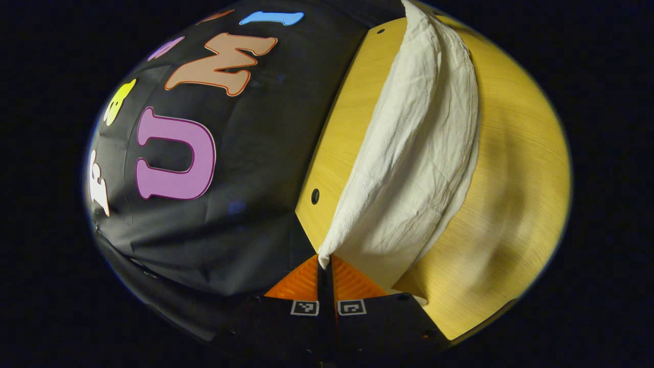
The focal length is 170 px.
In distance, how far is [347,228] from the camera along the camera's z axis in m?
0.12

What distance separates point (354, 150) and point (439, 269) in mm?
356

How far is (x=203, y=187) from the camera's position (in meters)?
0.41

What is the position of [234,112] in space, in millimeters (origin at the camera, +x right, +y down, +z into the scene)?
(-276, -257, 388)

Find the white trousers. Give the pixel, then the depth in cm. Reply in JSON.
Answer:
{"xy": [414, 153], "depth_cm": 12.0}

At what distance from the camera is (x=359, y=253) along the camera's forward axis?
0.460 feet

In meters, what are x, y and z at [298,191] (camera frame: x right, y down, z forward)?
(-0.106, 0.020, 0.615)

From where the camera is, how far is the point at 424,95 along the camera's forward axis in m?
0.09

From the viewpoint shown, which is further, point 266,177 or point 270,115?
point 266,177

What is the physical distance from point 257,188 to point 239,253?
0.30m

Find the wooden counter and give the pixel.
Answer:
[511,204]

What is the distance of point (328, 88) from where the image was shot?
51.6 cm

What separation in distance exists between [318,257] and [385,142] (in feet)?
0.38

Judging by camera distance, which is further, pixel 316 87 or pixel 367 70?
pixel 316 87

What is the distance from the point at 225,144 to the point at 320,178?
33.1 cm

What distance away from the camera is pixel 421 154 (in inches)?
4.80

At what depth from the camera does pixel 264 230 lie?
573mm

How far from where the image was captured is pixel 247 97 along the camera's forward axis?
1.275 feet

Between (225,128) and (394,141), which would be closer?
(394,141)
